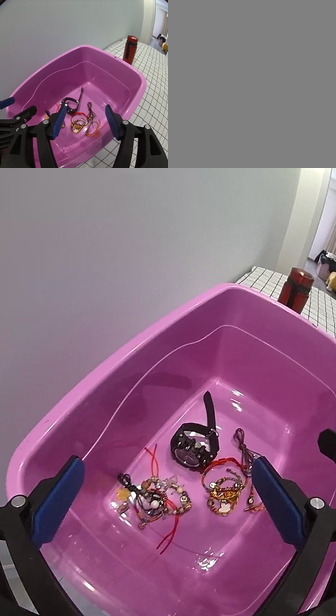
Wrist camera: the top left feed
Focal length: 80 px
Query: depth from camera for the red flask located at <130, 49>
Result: approximately 35.5 centimeters
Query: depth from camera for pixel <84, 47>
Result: approximately 25.8 centimeters
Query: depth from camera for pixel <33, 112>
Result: approximately 11.4 centimeters
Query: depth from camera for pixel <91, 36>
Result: approximately 41.4 centimeters
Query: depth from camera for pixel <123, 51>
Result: approximately 52.9 centimeters
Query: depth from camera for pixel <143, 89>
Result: approximately 13.3 centimeters
